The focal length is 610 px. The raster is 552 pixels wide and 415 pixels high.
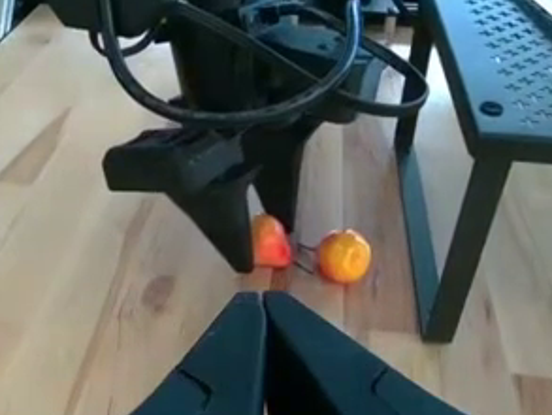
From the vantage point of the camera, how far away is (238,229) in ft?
1.092

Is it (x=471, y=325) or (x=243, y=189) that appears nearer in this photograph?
(x=243, y=189)

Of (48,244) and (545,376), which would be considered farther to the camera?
(48,244)

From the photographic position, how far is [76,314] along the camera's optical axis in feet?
1.121

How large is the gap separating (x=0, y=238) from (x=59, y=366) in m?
0.118

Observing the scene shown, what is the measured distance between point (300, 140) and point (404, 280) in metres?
0.106

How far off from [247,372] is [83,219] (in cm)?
35.8

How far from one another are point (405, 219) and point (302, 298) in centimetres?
10.7

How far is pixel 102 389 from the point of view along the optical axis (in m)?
0.304

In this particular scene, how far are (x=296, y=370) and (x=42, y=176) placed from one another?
0.407m

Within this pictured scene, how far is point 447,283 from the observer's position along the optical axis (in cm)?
31.7

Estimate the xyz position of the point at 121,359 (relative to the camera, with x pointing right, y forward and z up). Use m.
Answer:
(-0.083, 0.320, -0.081)

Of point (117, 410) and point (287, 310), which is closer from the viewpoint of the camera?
point (287, 310)

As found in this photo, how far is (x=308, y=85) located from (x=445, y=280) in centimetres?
11.8

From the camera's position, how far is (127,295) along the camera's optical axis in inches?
14.05

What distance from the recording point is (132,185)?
0.280 metres

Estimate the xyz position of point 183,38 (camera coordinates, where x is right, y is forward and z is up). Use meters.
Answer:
(-0.046, 0.302, 0.084)

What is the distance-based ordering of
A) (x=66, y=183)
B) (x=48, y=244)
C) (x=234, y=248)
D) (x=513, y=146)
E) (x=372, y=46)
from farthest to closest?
(x=66, y=183) > (x=48, y=244) > (x=234, y=248) > (x=372, y=46) > (x=513, y=146)

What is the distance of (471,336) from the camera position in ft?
1.159

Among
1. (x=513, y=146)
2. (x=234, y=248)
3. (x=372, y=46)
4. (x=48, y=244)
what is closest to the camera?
(x=513, y=146)

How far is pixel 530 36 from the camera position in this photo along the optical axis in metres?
0.345

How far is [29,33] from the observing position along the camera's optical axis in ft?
2.116

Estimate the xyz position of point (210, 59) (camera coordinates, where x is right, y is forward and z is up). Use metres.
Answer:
(-0.033, 0.304, 0.074)
